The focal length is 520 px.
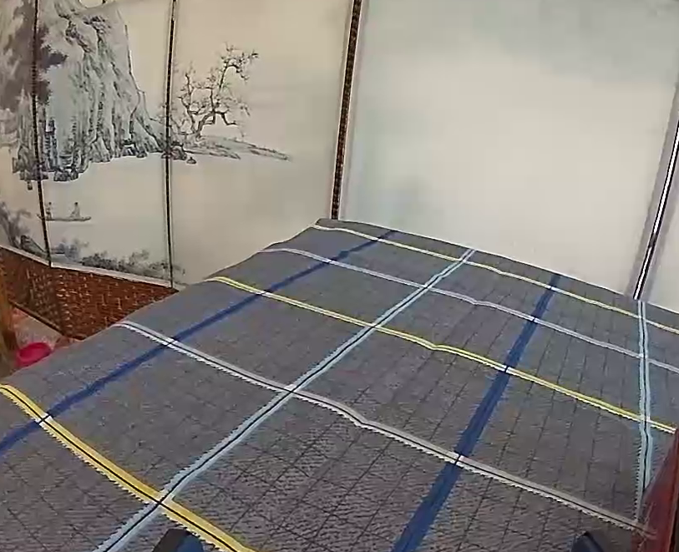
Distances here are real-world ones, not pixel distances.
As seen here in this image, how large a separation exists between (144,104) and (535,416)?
111.2cm

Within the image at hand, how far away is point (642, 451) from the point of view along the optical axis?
257 millimetres

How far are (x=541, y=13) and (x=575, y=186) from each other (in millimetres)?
258

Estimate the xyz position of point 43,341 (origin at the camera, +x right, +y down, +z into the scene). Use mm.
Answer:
(-988, 163, 1502)

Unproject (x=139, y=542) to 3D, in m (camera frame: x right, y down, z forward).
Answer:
(-0.085, 0.104, 0.179)

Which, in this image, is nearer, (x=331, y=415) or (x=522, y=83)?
(x=331, y=415)

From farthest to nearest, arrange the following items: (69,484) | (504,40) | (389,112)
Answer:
(389,112), (504,40), (69,484)

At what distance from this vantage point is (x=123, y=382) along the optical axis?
0.952 ft

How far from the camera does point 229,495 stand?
0.689 feet

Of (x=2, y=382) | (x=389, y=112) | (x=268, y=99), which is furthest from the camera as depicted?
(x=268, y=99)

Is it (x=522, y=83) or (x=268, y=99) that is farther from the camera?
(x=268, y=99)

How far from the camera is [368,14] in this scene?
0.745 metres

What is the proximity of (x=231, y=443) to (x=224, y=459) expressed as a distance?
0.015m

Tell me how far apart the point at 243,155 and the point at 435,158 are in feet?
1.290

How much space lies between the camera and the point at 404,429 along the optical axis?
26.6cm

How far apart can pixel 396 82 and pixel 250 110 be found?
0.307 meters

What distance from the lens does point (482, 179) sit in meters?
0.734

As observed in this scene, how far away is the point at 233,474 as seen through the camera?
223 mm

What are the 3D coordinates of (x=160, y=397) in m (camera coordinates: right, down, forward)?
(-0.104, 0.066, 0.278)

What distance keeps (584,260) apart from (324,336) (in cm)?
48.9

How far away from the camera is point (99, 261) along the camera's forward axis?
132.0 cm

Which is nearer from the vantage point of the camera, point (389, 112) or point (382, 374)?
point (382, 374)

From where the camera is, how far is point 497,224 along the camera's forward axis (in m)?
0.740
